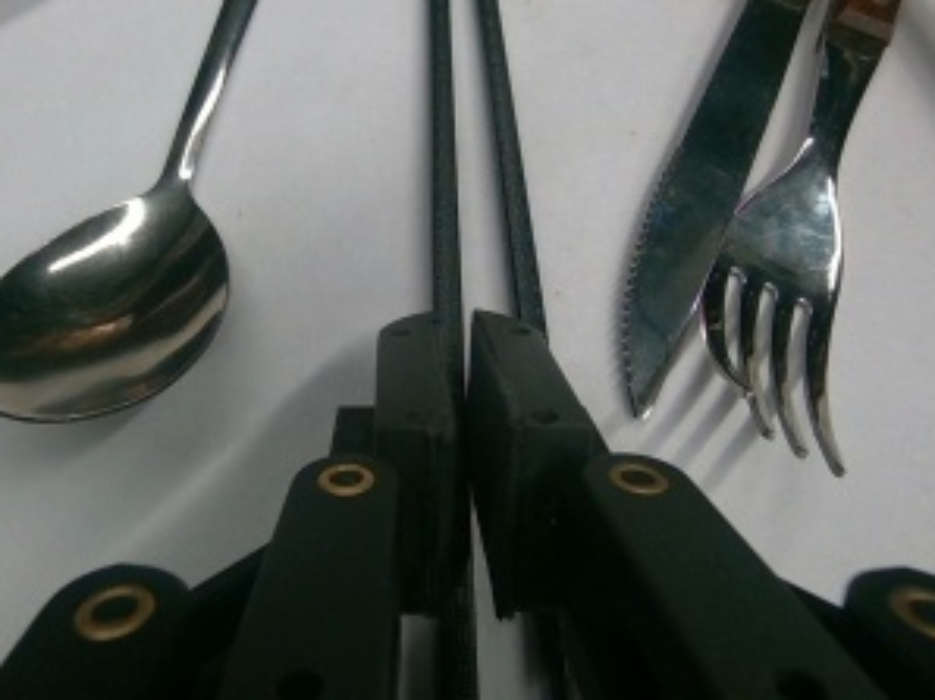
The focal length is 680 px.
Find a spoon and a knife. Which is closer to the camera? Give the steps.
Spoon: at (89, 328), depth: about 9.5 cm
Knife: at (698, 193), depth: about 13.0 cm
Depths: 9.5 < 13.0
Closer: spoon
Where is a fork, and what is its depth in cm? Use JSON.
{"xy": [782, 258], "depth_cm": 12.7}
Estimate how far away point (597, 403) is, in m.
0.117
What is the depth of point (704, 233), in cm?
12.7
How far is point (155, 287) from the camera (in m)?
0.101
